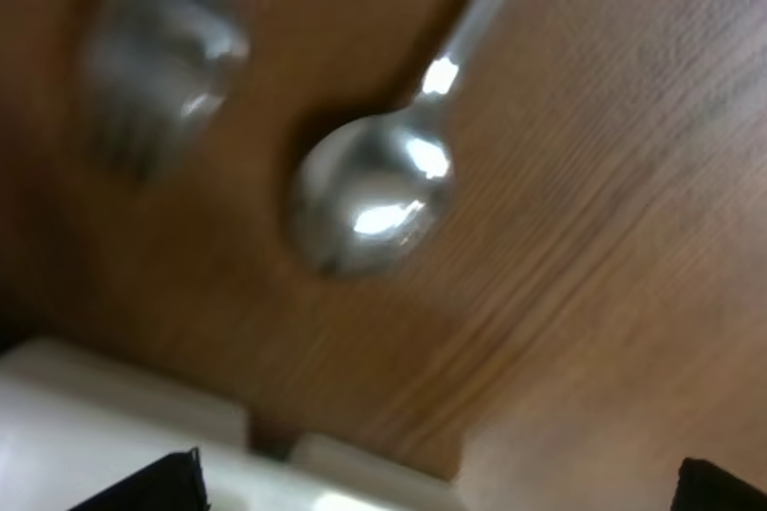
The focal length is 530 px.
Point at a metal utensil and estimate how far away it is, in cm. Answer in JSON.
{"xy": [168, 47], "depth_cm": 12.9}
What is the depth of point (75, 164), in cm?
14.1
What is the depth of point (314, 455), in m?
0.201
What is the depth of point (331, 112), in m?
0.141
